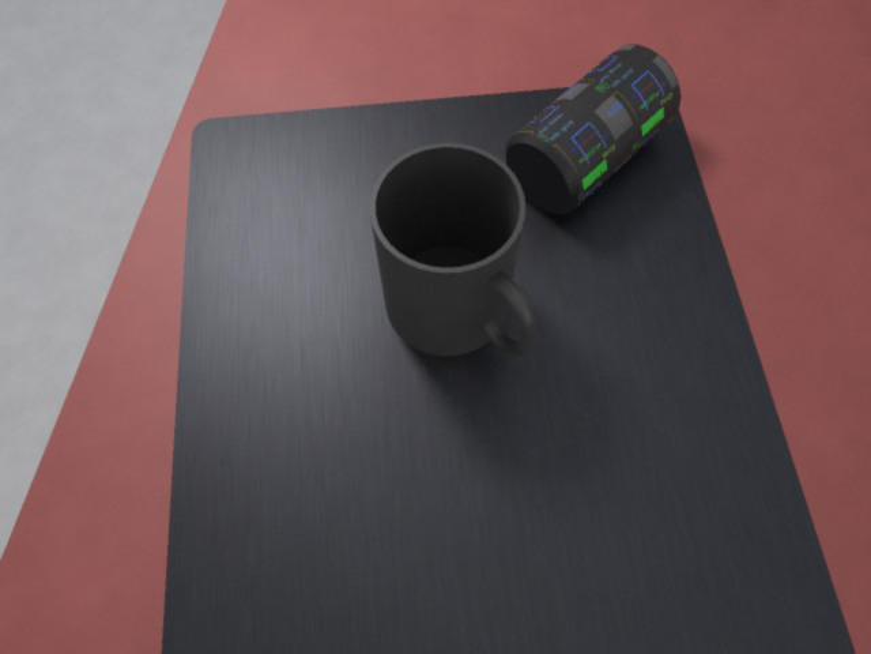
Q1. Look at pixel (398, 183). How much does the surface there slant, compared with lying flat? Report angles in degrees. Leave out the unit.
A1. 90

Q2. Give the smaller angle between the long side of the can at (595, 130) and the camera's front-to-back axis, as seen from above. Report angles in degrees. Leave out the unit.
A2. 46

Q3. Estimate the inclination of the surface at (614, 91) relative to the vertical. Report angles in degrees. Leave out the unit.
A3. 84

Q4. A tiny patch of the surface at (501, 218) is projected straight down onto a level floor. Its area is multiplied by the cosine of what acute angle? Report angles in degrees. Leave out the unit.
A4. 90

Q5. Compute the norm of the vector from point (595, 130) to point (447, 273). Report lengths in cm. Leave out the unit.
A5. 17.5

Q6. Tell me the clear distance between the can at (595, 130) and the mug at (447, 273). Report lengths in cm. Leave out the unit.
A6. 5.6

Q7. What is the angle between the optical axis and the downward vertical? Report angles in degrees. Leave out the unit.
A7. 25

